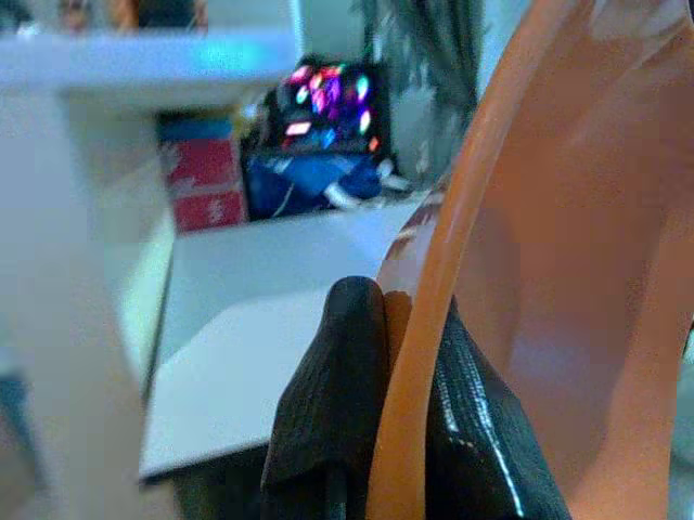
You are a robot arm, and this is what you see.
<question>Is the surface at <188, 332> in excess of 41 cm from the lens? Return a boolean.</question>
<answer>True</answer>
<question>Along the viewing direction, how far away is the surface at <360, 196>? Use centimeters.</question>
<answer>118.1 cm.</answer>
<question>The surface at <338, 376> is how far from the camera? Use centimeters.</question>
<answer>6.5 cm.</answer>
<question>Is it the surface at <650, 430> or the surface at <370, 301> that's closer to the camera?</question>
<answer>The surface at <370, 301>.</answer>
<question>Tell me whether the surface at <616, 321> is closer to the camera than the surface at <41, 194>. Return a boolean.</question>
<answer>True</answer>
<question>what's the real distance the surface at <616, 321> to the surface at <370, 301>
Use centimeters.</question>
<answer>13.2 cm.</answer>
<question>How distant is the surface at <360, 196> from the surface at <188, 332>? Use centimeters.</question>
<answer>73.5 cm.</answer>
